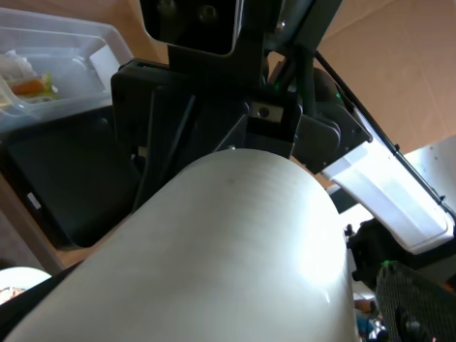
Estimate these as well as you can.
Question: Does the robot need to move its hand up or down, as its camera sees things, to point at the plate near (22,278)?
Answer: Down

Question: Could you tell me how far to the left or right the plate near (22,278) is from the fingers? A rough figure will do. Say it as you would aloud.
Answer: Left twenty-five centimetres

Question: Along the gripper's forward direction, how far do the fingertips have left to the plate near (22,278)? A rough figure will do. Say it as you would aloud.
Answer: Nineteen centimetres

